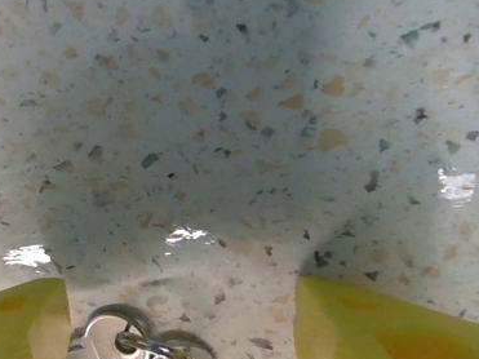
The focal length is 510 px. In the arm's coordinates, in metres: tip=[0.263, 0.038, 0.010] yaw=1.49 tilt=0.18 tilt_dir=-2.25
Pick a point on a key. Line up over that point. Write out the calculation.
Key: at (142, 349)
Going straight down, the gripper lands at: (180, 292)
Error right in the picture ≈ -0.008 m
Error up in the picture ≈ -0.015 m
Picture right, in the arm's axes = (cos(yaw), sin(yaw)) = (cos(1.49), sin(1.49)) = (0.081, 0.997)
Picture up, in the arm's axes = (-sin(yaw), cos(yaw)) = (-0.997, 0.081)
Move = error right · picture right + error up · picture up = -0.008 · (0.081, 0.997) + (-0.015) · (-0.997, 0.081) = (0.014, -0.009) m
Target = tip + move = (0.263, 0.038) + (0.014, -0.009) = (0.277, 0.029) m
Distance to move = √(0.014² + (-0.009)²) = 0.017 m
Lined up already (within 0.02 m)? 0.017 < 0.02, so yes
